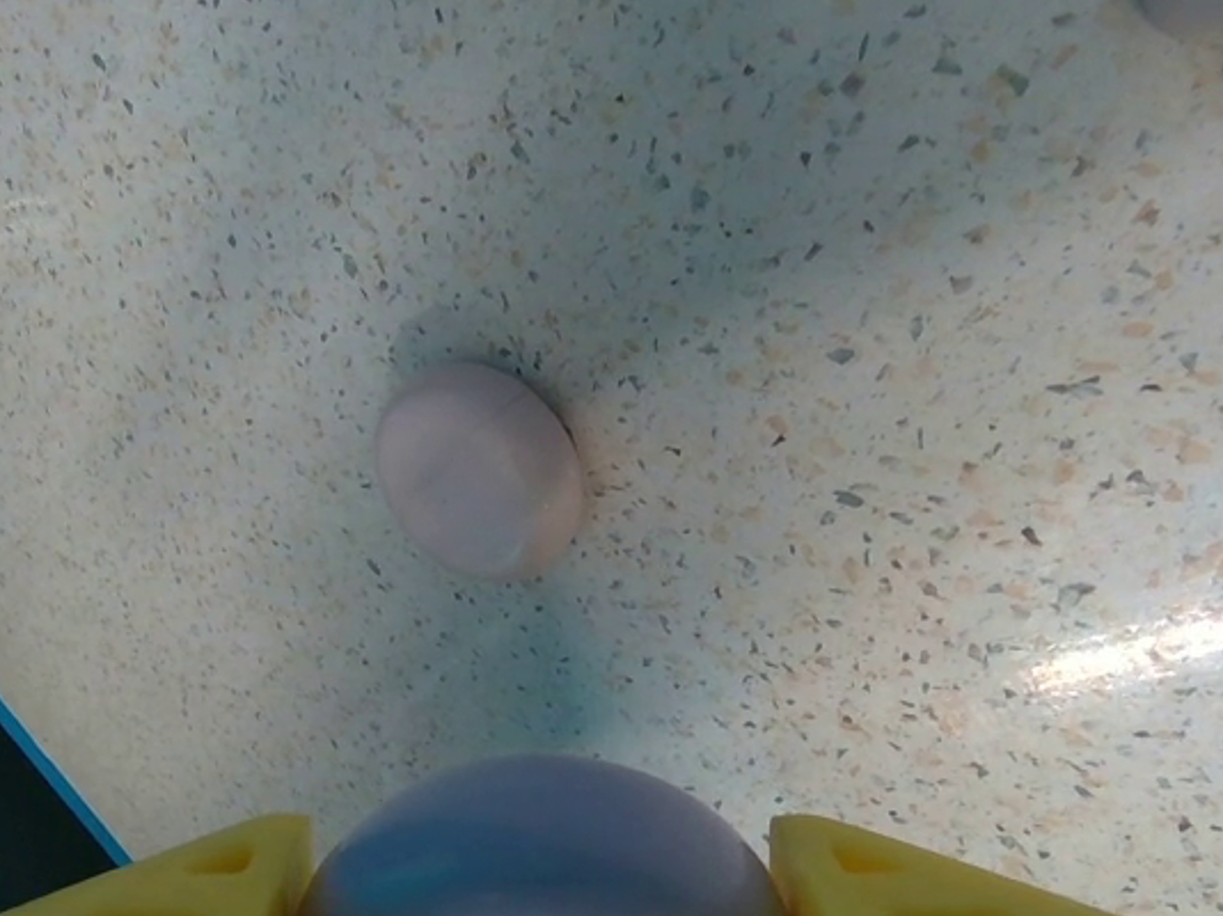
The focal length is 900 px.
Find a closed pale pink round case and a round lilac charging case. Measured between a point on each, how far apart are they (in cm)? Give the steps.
Closed pale pink round case: at (479, 468), depth ≈ 18.1 cm
Round lilac charging case: at (541, 901), depth ≈ 7.5 cm
Offset in the image plane ≈ 4.5 cm
Depth offset = 18.1 − 7.5 = 10.6 cm
Straight-line distance = √(offset in the image plane² + depth offset²) = √(4.5² + 10.6²) = 11.5 cm
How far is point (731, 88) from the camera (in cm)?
13.7
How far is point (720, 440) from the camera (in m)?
0.17
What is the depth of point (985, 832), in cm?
17.7
